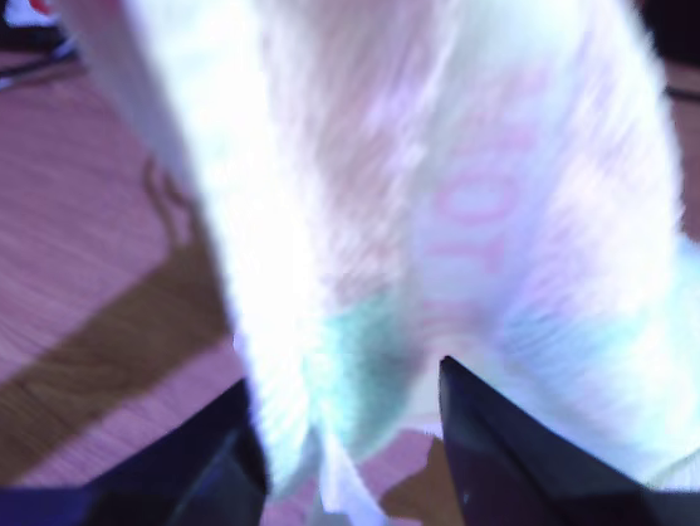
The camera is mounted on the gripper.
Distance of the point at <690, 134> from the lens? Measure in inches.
About 13in
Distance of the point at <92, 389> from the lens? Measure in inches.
About 11in
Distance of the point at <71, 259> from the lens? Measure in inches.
About 13in
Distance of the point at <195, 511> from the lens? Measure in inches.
About 3in
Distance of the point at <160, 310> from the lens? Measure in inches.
About 12in
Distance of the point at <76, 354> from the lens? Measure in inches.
About 12in
